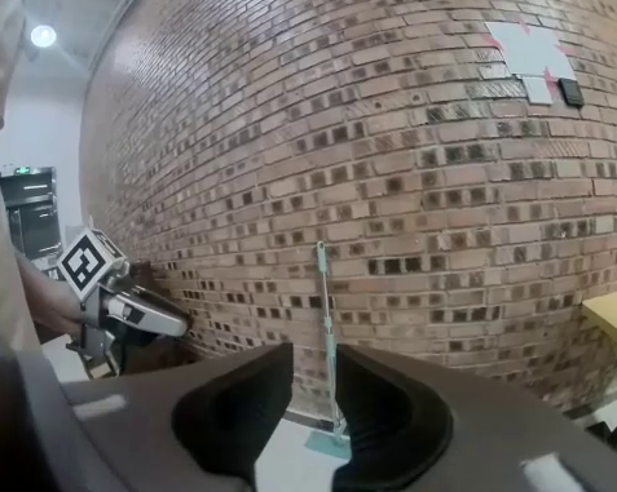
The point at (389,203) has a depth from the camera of 0.534 m.
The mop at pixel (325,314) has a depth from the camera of 0.676 m.
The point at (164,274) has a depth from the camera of 1.164 m.
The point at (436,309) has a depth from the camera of 0.526 m.
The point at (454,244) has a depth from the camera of 0.476 m.
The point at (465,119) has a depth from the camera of 0.394 m.
